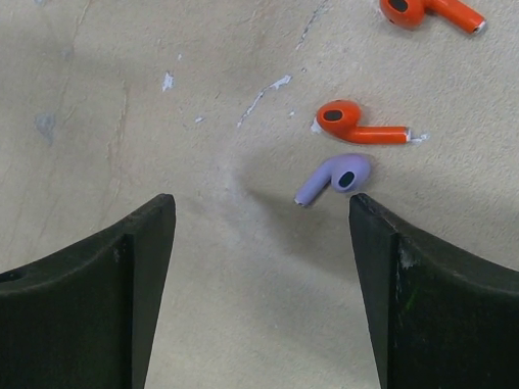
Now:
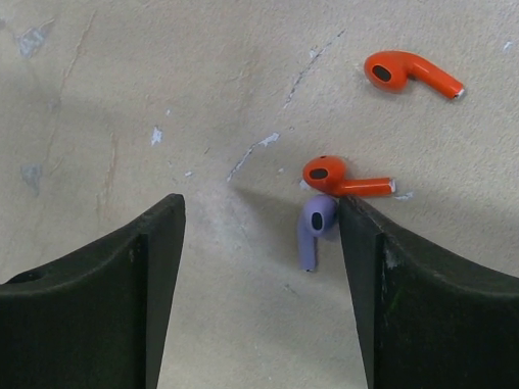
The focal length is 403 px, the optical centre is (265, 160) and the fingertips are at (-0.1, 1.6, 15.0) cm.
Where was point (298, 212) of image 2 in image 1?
[308, 158]
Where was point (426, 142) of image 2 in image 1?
[443, 81]
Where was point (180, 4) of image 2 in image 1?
out of view
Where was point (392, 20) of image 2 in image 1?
out of view
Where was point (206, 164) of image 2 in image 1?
[217, 109]
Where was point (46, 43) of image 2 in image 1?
out of view
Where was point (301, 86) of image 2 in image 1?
[315, 25]
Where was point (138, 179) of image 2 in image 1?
[149, 126]
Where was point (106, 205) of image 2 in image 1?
[117, 154]
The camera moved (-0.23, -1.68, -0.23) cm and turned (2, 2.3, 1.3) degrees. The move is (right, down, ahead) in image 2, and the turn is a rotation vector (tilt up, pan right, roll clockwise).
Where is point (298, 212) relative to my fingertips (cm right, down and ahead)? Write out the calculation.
In image 1: (308, 158)
Lens distortion: small
Corrected for the turn = (308, 158) rotated by (-2, -2.3, -1.3) degrees = (292, 171)
Parallax in y = 171 - 212 = -41 px
Pixels from centre = 171 - 160 = 11 px
Depth = (focal length · move down - pixels from centre · move ahead) / parallax = (403 · (-1.68) - 11 · (-0.23)) / (-41) = (-677.04 - (-2.53)) / (-41) = -674.51 / (-41) = 16.5 cm
Right of the camera = (x - centre x) · depth / focal length = (298 - 265) · 16.5 / 403 = 1.4 cm
Down from the camera = (y - centre y) · depth / focal length = (212 - 160) · 16.5 / 403 = 2.1 cm
From the fingertips = (right, down, depth) - fingertips = (1.4, 2.1, 16.5) - (-0.1, 1.6, 15.0) = (1.5, 0.5, 1.5) cm
Between the fingers? maybe
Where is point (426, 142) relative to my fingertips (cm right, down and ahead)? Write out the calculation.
In image 1: (443, 81)
Lens distortion: small
Corrected for the turn = (443, 81) rotated by (-2, -2.3, -1.3) degrees = (421, 93)
Parallax in y = 93 - 142 = -49 px
Pixels from centre = 93 - 160 = -67 px
Depth = (focal length · move down - pixels from centre · move ahead) / parallax = (403 · (-1.68) - (-67) · (-0.23)) / (-49) = (-677.04 - 15.41) / (-49) = -692.45 / (-49) = 14.1 cm
Right of the camera = (x - centre x) · depth / focal length = (426 - 265) · 14.1 / 403 = 5.6 cm
Down from the camera = (y - centre y) · depth / focal length = (142 - 160) · 14.1 / 403 = -0.6 cm
From the fingertips = (right, down, depth) - fingertips = (5.6, -0.6, 14.1) - (-0.1, 1.6, 15.0) = (5.7, -2.2, -0.9) cm
Between the fingers? no
